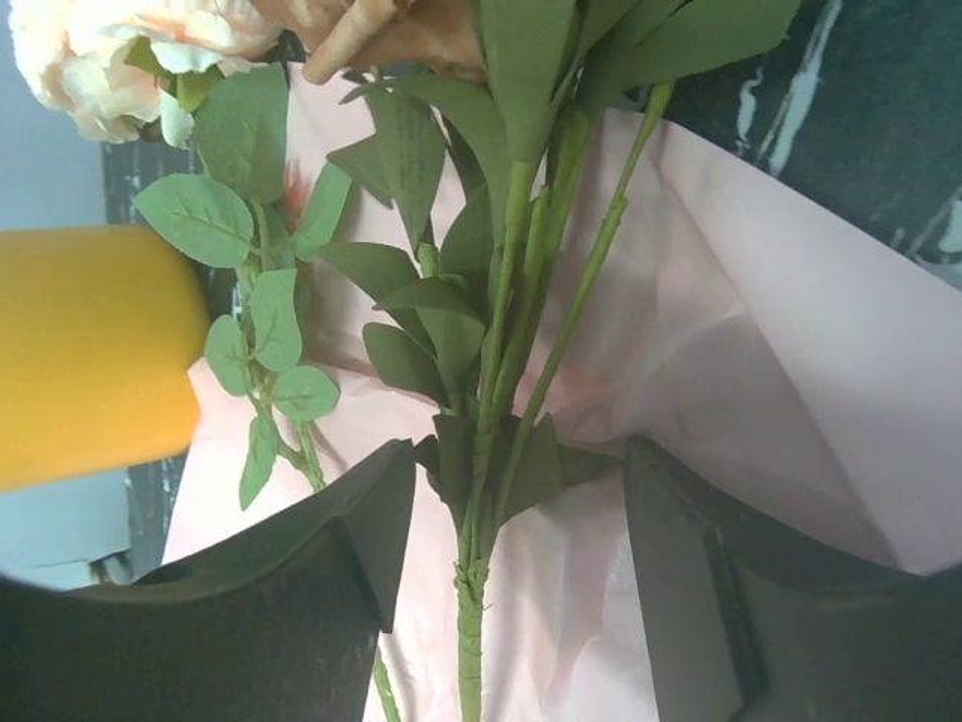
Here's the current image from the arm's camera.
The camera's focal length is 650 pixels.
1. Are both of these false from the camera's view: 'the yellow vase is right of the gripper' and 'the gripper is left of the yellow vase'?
yes
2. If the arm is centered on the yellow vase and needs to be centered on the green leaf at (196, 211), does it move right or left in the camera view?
right
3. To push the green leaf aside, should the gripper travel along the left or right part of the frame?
left
